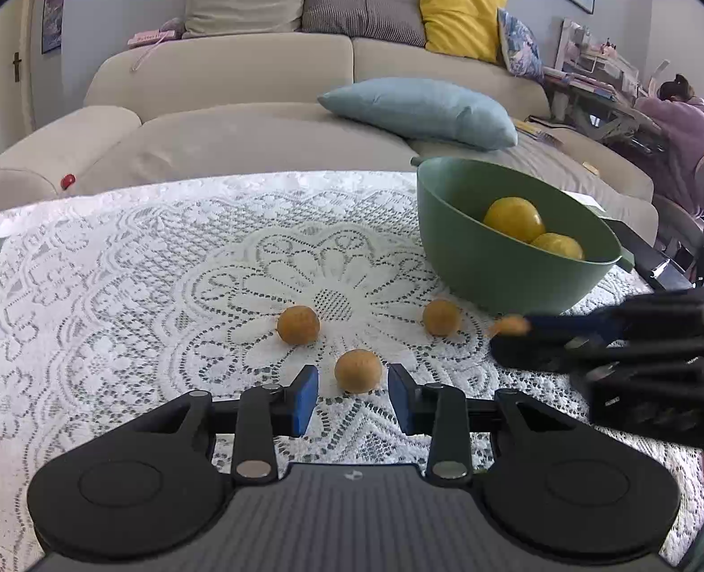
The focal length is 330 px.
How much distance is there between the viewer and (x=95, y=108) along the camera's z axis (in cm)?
70.9

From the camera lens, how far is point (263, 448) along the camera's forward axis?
6.9 cm

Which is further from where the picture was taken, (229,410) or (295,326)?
(295,326)

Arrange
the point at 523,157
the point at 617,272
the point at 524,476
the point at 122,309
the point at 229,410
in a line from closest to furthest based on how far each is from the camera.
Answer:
1. the point at 524,476
2. the point at 229,410
3. the point at 122,309
4. the point at 617,272
5. the point at 523,157

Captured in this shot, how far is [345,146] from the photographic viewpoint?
57.6cm

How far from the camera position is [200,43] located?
2.755ft

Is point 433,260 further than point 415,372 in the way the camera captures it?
Yes

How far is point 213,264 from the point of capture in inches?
10.86

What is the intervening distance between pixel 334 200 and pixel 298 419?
0.328m

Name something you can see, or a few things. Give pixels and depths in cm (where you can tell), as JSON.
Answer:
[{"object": "blue cushion", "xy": [418, 111], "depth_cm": 64.2}, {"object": "beige sofa", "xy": [262, 129], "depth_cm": 60.6}, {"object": "person", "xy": [678, 115]}, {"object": "bowl", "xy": [485, 272], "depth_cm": 21.7}, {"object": "small brown fruit", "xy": [358, 370], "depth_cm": 18.1}]

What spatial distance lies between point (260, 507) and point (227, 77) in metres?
1.205

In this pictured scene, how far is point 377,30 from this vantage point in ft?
3.224

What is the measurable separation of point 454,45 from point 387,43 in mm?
285

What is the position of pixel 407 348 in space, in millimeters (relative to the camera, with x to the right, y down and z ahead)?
(38, 42, 224)

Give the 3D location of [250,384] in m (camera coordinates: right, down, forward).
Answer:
(-0.061, 0.059, 0.189)

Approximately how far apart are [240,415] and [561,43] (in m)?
2.097

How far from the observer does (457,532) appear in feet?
0.140

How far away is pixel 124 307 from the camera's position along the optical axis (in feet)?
0.723
